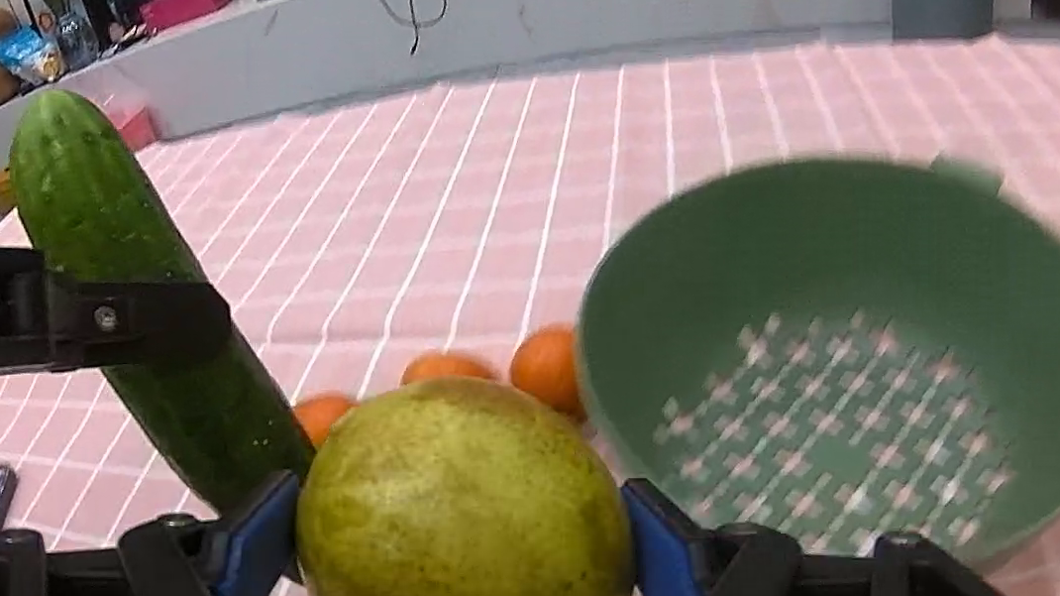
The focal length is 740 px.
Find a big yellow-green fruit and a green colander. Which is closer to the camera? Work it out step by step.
Big yellow-green fruit: pixel (463, 534), depth ≈ 10.6 cm
Green colander: pixel (837, 354), depth ≈ 30.2 cm
Depths: 10.6 < 30.2
Closer to the camera: big yellow-green fruit
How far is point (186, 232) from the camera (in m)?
0.579
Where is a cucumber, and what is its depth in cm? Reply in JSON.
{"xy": [221, 421], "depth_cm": 16.4}
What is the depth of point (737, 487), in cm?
26.9
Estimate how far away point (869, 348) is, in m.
0.297
